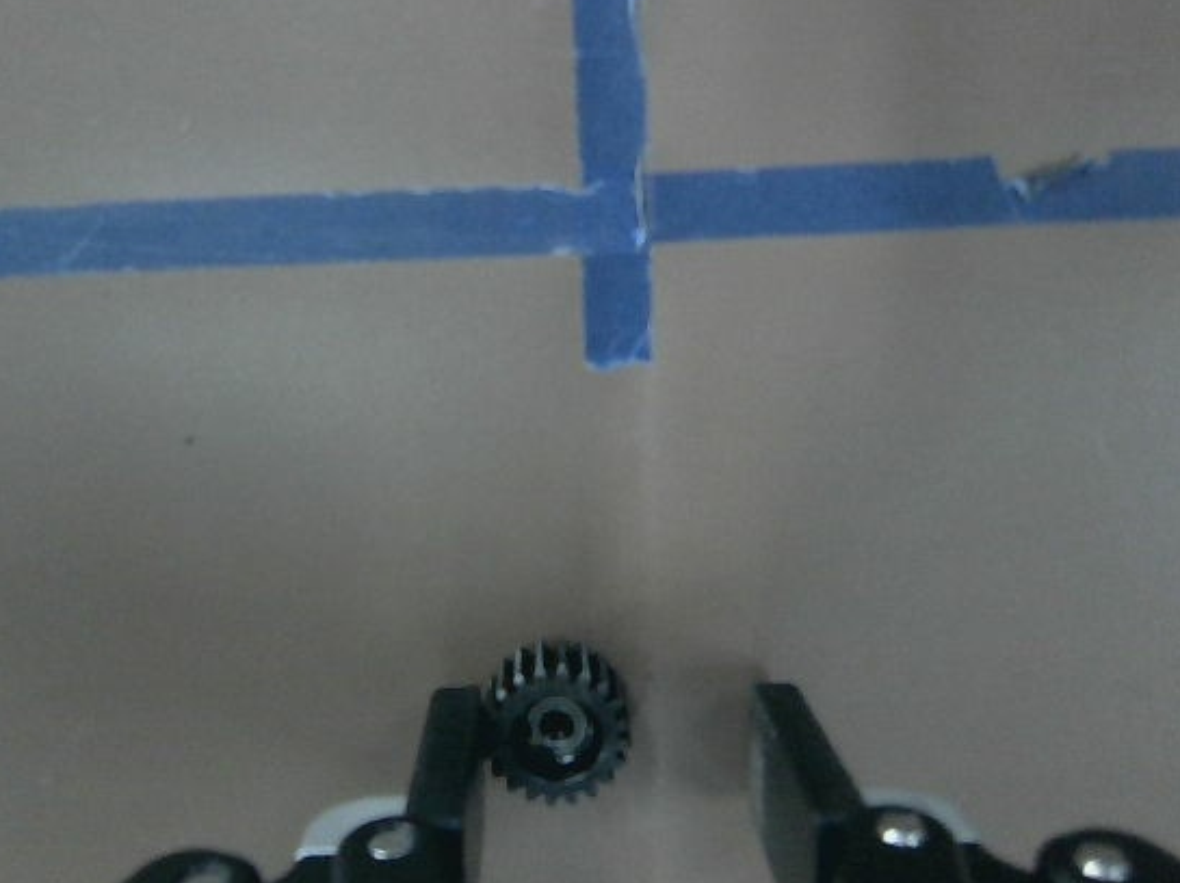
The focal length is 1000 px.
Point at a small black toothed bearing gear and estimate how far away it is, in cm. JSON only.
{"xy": [557, 700], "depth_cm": 14.8}
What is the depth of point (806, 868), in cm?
11.3
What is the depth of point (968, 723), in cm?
15.5
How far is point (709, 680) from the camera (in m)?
0.15
